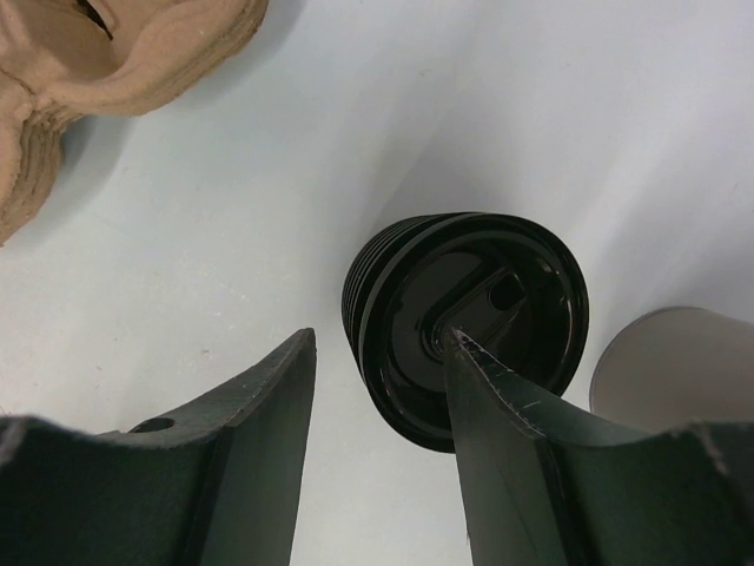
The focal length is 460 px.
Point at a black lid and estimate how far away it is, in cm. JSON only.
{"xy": [496, 277], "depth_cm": 18.0}
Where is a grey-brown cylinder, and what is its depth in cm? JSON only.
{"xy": [676, 368], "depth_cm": 22.3}
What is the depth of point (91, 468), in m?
0.041
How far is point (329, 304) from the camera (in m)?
0.247
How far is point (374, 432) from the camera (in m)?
0.262
